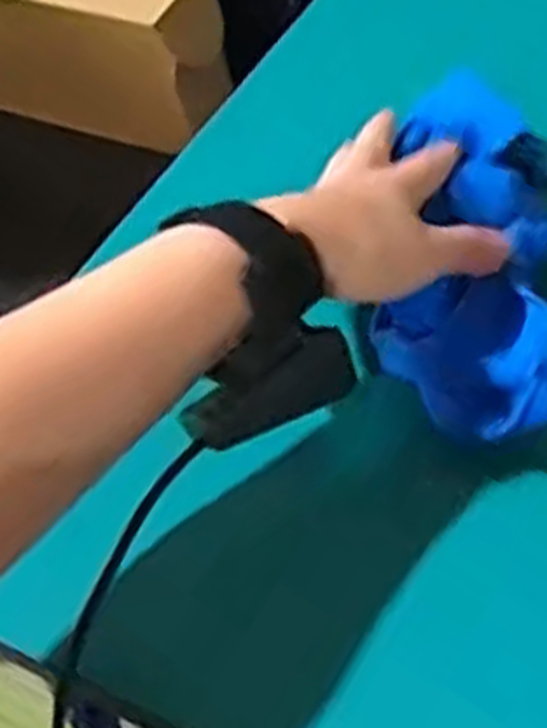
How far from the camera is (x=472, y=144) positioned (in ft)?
1.89

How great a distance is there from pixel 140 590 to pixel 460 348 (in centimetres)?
17.0

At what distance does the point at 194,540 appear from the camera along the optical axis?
478 mm

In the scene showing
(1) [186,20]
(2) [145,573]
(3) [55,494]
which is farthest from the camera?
(1) [186,20]

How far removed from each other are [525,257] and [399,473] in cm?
11.6

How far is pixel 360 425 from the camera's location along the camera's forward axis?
500 mm

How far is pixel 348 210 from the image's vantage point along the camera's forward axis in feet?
1.48

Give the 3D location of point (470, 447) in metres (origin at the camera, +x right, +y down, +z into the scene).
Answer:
(0.081, 0.034, 0.480)

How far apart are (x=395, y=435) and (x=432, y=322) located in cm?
5.5

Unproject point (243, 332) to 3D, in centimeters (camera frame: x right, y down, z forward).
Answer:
(-1.1, -1.2, 44.0)

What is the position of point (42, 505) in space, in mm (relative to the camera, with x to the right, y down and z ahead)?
(-77, 47, 387)

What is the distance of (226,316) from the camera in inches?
16.60

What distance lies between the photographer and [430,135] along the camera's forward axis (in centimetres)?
57.5

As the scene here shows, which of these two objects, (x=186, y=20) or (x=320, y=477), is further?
(x=186, y=20)

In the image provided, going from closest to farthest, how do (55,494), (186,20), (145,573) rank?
(55,494) → (145,573) → (186,20)

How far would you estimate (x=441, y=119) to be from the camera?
0.58 metres

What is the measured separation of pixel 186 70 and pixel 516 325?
1.347ft

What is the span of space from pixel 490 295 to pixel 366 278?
0.07 metres

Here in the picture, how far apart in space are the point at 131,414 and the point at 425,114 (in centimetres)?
25.5

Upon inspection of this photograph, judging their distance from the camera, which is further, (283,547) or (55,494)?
(283,547)

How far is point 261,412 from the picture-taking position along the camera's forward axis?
0.46 m

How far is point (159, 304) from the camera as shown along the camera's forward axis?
0.40 m
